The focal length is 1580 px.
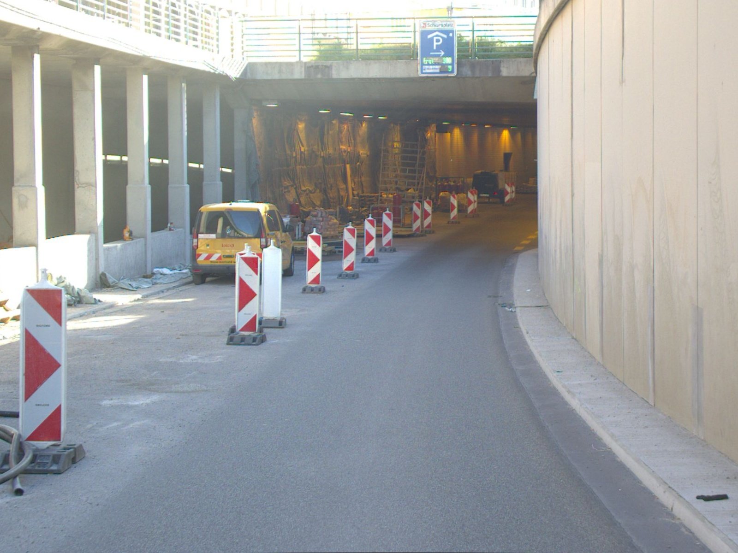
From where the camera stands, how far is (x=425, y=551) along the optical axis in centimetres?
793

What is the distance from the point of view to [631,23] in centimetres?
1537

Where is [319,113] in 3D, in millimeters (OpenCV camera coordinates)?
(-1803, -5864, 57263)

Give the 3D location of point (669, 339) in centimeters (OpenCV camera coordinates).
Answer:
(250, 52, 1314)

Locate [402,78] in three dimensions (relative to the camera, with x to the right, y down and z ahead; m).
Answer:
(0.97, -5.66, 45.46)

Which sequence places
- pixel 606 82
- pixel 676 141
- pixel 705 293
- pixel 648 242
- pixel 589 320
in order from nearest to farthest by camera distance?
pixel 705 293
pixel 676 141
pixel 648 242
pixel 606 82
pixel 589 320

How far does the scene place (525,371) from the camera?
18.0m

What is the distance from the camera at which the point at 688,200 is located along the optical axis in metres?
12.0

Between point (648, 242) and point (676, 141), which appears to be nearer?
point (676, 141)

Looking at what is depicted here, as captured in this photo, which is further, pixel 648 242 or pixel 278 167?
pixel 278 167

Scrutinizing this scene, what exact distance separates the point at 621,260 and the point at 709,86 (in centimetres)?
541

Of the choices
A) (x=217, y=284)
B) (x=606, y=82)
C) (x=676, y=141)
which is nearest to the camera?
(x=676, y=141)

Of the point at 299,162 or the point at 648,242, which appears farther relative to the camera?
the point at 299,162

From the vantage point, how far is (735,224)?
33.7 ft

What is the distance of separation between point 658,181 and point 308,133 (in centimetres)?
4230

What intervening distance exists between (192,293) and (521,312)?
6.96 meters

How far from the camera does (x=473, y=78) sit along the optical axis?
4528 cm

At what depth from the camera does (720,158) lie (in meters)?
10.7

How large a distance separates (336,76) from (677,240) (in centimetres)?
3347

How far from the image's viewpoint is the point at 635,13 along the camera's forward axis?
1517cm

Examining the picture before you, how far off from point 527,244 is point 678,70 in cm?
3761

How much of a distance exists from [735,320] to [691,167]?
77.0 inches

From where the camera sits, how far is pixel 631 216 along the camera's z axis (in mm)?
15624
